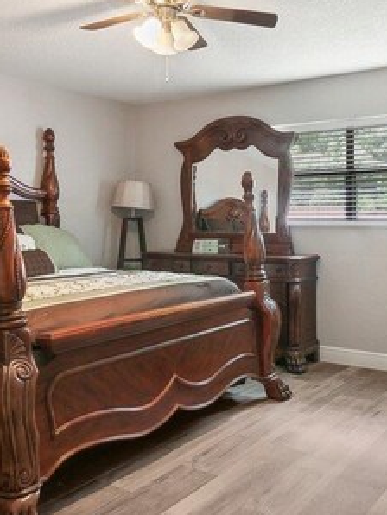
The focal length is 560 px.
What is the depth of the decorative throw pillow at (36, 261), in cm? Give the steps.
Edges: (25, 272), (54, 266)
Actual size ≈ 19.0 cm
Apparent size = √((54 − 25)² + (272 − 266)²) = 30 px
Distance from the camera = focal length × actual size / apparent size = 560 × 19.0 / 30 = 354.7 cm
